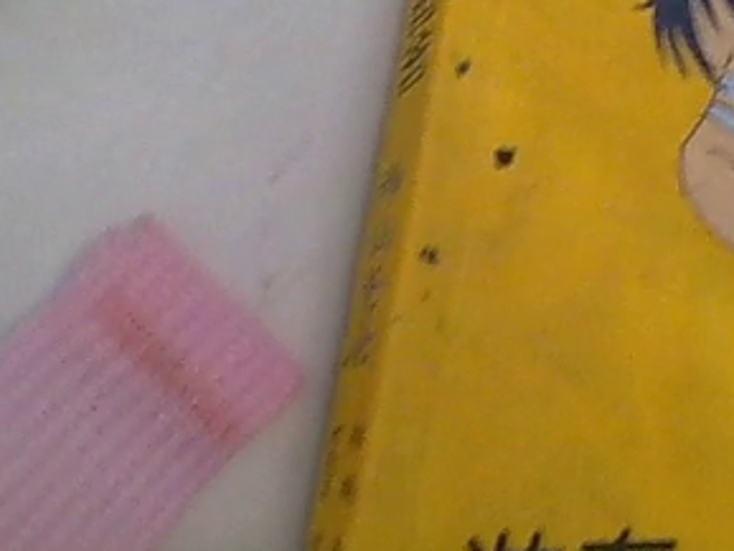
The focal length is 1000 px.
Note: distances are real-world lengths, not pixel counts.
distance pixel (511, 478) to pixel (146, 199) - 4.9 centimetres
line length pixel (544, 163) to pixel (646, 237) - 1.6 centimetres
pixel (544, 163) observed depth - 11.4 centimetres
